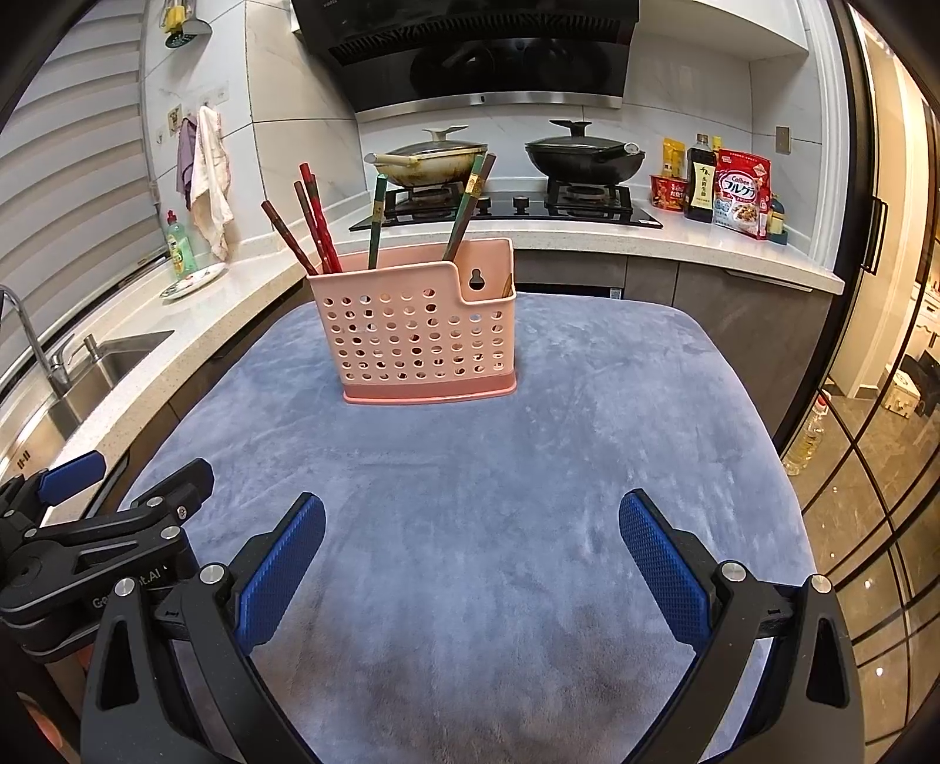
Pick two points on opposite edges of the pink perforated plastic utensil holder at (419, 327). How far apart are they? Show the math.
Actual size: about 15.9 cm
Edges: (408, 246), (424, 402)
Size in pixels = sqrt((424 - 408)^2 + (402 - 246)^2) = 157 px
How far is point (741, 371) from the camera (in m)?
0.775
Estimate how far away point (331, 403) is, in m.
0.381
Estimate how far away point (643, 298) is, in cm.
72.4
